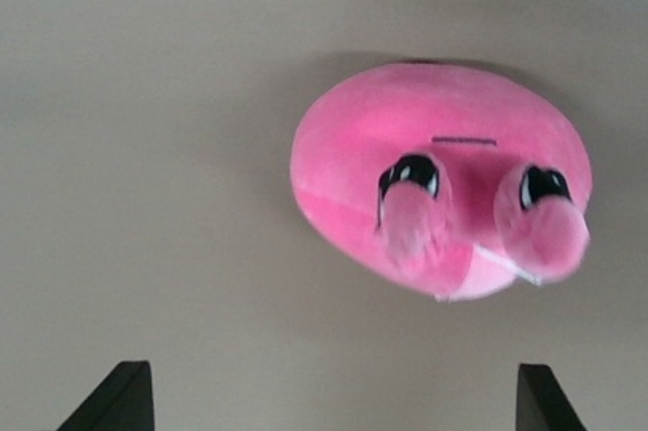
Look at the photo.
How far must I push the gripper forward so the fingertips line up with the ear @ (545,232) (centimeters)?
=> Around 12.3 cm to go.
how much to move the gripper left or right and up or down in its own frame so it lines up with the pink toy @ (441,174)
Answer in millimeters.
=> Shift 43 mm to the right and 46 mm up.
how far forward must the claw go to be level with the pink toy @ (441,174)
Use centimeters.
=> The pink toy @ (441,174) is 14.3 cm ahead.
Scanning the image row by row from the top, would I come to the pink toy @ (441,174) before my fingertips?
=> Yes.
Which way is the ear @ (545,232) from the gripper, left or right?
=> Easy: right.
